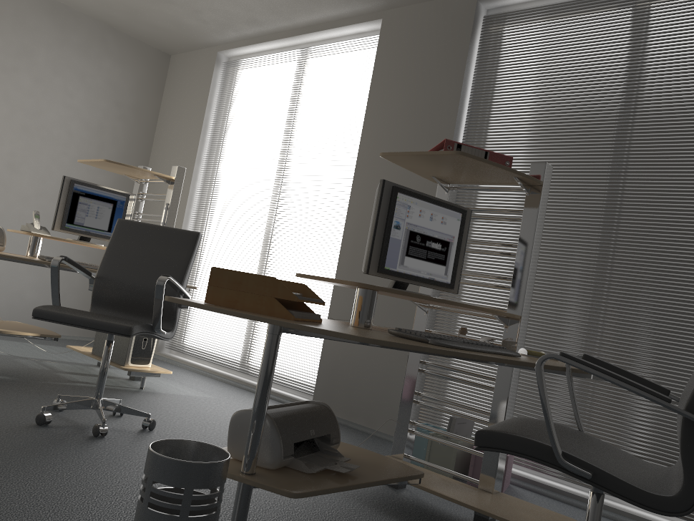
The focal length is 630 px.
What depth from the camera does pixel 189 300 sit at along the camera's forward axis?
1985 mm

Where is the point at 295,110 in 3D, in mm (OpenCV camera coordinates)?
(-433, -1253, 5298)

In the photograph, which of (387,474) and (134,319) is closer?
(387,474)

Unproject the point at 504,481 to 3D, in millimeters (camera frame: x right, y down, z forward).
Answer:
(801, 1124, 3225)

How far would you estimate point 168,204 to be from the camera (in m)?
4.58

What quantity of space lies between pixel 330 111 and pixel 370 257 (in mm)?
2799

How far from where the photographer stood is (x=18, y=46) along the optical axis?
5.46 m

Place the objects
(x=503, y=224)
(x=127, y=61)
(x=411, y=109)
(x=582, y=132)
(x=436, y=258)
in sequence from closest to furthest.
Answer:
1. (x=436, y=258)
2. (x=582, y=132)
3. (x=503, y=224)
4. (x=411, y=109)
5. (x=127, y=61)

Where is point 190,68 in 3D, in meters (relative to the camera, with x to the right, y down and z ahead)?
(-1.55, -1.90, 6.28)

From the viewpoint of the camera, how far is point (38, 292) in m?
5.78

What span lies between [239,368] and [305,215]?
1.36 m

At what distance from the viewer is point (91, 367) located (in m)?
4.72

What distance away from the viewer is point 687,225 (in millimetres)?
3199

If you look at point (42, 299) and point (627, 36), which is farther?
point (42, 299)

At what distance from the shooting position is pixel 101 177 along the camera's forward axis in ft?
20.1

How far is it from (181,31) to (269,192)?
185cm

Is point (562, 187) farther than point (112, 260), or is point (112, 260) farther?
point (562, 187)

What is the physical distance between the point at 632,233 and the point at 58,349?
175 inches

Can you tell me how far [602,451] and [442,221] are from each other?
3.76 ft

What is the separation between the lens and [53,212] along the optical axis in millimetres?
5809

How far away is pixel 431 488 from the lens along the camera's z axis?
101 inches

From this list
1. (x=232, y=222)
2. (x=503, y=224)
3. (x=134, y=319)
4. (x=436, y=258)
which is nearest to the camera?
(x=436, y=258)

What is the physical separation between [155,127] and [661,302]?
5.09 metres
